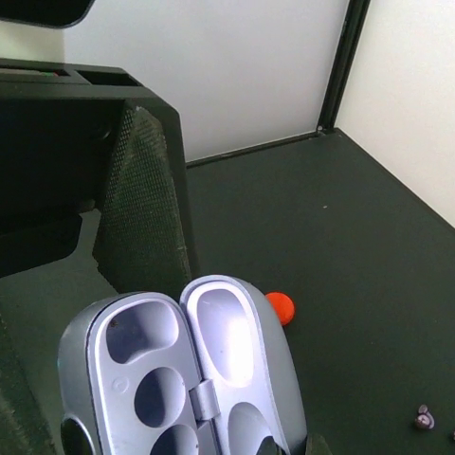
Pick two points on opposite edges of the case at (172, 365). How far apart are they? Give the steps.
Real size ≈ 5.7 cm
Edges: (59, 365), (292, 365)
Size in the image = 292 - 59 = 233 px
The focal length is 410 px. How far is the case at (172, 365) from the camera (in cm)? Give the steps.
Depth = focal length * real size / size in the image = 410 * 5.7 / 233 = 10.0 cm
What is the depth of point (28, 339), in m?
0.483
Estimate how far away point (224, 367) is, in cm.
10.9
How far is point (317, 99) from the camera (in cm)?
93.7
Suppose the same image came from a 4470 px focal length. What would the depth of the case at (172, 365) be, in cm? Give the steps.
Depth = focal length * real size / size in the image = 4470 * 5.7 / 233 = 109.4 cm
